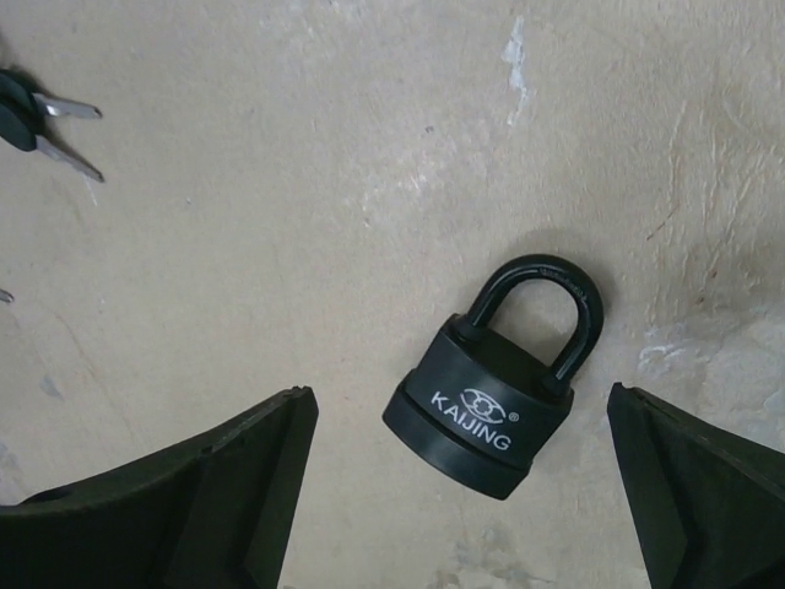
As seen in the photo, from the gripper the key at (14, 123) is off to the left.
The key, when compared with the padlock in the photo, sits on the left.
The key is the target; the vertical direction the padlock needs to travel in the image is up.
